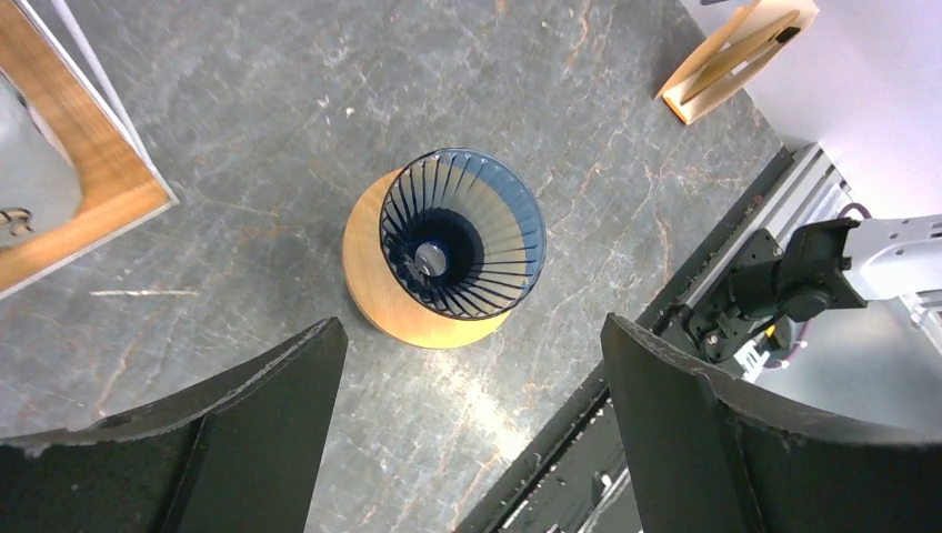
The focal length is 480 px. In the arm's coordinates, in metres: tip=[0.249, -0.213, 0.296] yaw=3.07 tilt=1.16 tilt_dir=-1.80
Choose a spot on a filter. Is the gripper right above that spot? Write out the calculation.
Filter: at (462, 227)
Going straight down, the gripper lands at: (359, 367)
Error right in the image ~ 0.043 m
Error up in the image ~ 0.084 m
Image right, in the arm's axes = (cos(yaw), sin(yaw)) = (cos(3.07), sin(3.07)) = (-0.997, 0.072)
Image up, in the arm's axes = (-sin(yaw), cos(yaw)) = (-0.072, -0.997)
Move = error right * image right + error up * image up = 0.043 * (-0.997, 0.072) + 0.084 * (-0.072, -0.997) = (-0.049, -0.081) m
Target = tip + move = (0.249, -0.213) + (-0.049, -0.081) = (0.200, -0.294) m
Length of the move = sqrt((-0.049)**2 + (-0.081)**2) = 0.095 m
Lined up (within 0.02 m)? 0.095 >= 0.02, so no
